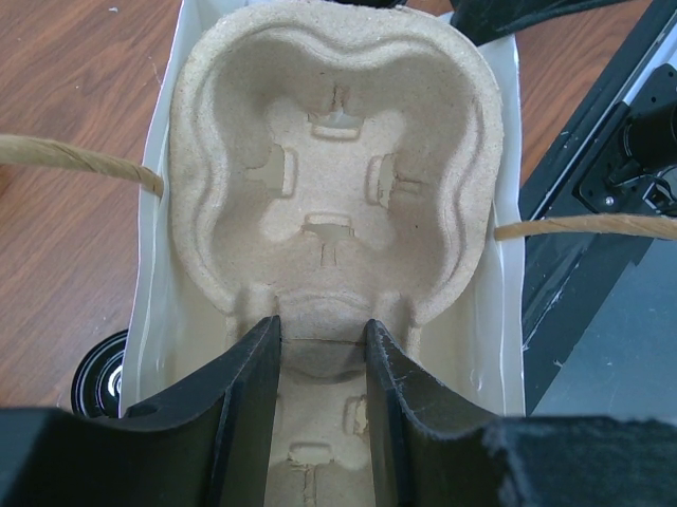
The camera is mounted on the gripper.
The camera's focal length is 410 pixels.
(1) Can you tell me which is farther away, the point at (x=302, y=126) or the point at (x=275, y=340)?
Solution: point at (x=302, y=126)
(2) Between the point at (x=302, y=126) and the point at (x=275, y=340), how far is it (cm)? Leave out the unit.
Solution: 8
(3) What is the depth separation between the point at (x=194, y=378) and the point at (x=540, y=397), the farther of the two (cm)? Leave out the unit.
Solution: 34
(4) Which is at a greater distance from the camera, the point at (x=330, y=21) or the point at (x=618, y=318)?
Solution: point at (x=618, y=318)
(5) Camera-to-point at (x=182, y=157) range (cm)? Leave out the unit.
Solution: 13
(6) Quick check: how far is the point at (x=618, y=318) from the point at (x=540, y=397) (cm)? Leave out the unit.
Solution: 13
